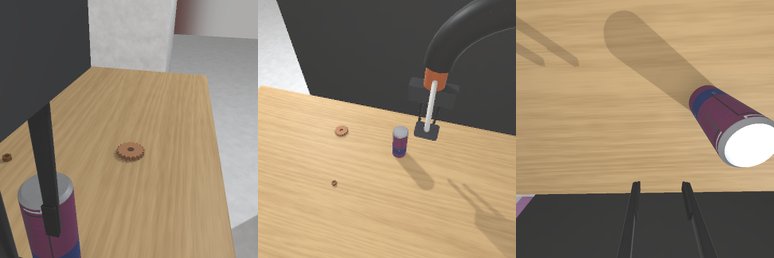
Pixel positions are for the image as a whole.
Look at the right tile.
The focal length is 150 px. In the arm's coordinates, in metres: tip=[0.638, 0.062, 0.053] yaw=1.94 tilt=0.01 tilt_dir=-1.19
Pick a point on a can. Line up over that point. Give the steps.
Can: pixel (734, 127)
Spot straight below the gripper: (657, 121)
Error right in the picture ≈ 0.059 m
Error up in the picture ≈ 0.055 m (measured in the arm's xy plane; from this camera angle, the point appears below the landing spot)
Picture right, in the arm's axes = (cos(yaw), sin(yaw)) = (cos(1.94), sin(1.94)) = (-0.361, 0.933)
Picture up, in the arm's axes = (-sin(yaw), cos(yaw)) = (-0.933, -0.361)
Move = error right × picture right + error up × picture up = 0.059 × (-0.361, 0.933) + 0.055 × (-0.933, -0.361) = (-0.073, 0.035) m
Goal = tip + move = (0.638, 0.062) + (-0.073, 0.035) = (0.565, 0.097) m
Distance to move = √((-0.073)² + 0.035²) = 0.081 m
Lined up before the move (within 0.02 m)? 0.081 ≥ 0.02, so no
